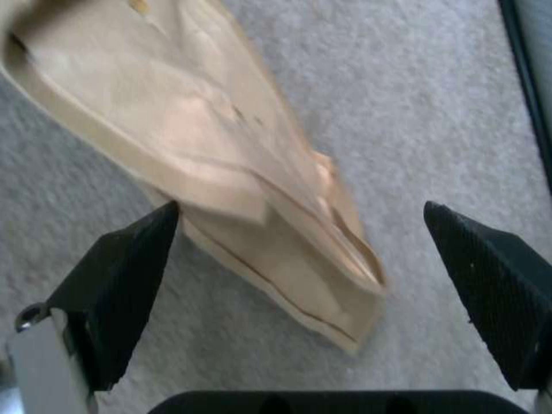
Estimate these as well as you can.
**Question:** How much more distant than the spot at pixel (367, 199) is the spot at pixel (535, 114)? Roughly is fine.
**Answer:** 109 mm.

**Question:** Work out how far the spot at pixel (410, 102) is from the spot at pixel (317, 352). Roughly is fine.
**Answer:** 150 mm.

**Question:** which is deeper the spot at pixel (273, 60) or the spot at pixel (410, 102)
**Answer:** The spot at pixel (410, 102).

